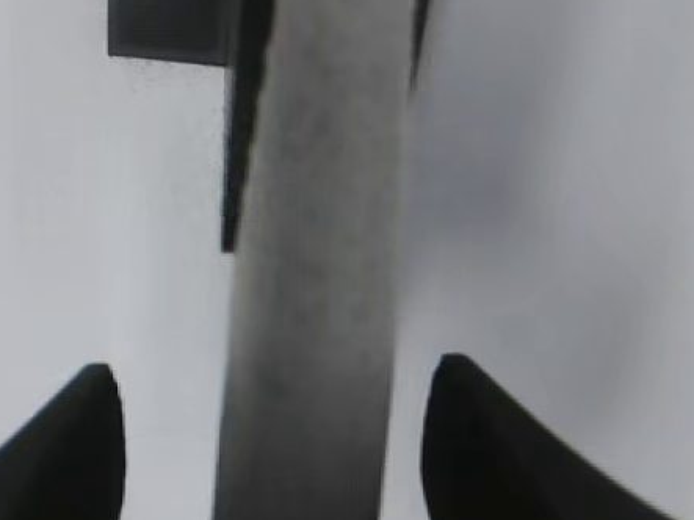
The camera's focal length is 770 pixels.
**Question:** Report fingertip-to-grey knife handle at (x=306, y=306) range. [m] No need to be exact.
**Answer:** My estimate: 0.05 m.

